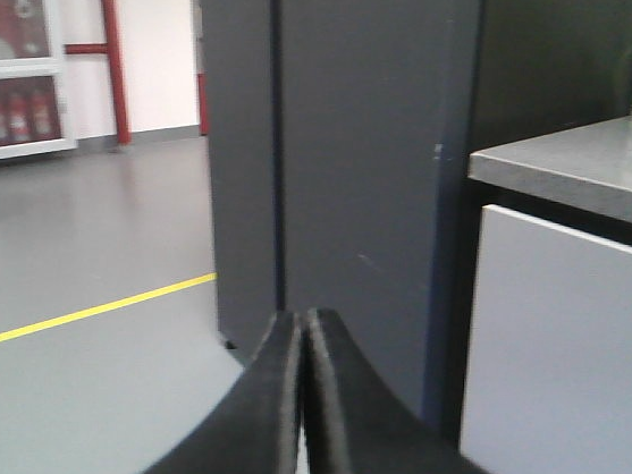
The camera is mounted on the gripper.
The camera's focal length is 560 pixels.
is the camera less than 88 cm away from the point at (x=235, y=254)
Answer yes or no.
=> No.
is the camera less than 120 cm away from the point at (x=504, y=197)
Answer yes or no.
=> Yes.
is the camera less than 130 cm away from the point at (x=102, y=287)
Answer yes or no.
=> No.
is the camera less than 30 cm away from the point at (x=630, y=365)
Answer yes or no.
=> No.
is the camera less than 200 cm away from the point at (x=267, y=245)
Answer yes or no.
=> Yes.
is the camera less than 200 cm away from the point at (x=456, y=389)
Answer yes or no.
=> Yes.
